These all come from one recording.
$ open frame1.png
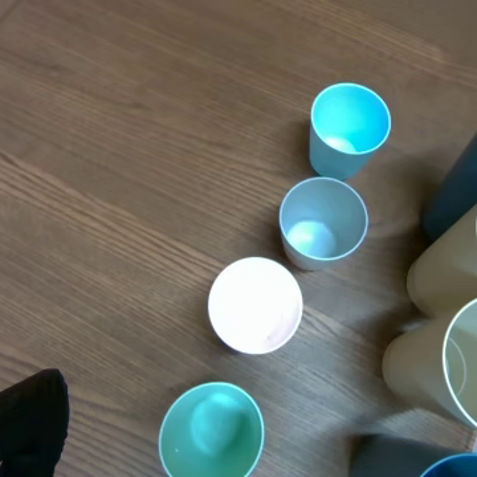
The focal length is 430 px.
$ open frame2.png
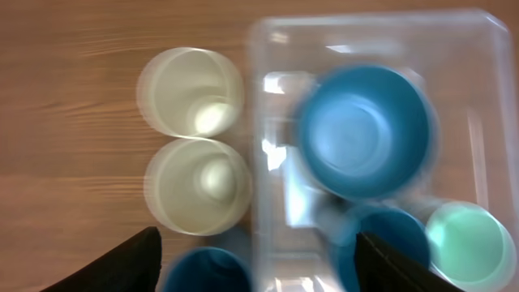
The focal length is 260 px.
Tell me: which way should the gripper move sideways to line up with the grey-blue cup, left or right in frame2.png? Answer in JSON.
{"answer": "right"}

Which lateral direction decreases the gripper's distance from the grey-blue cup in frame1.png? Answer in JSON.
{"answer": "right"}

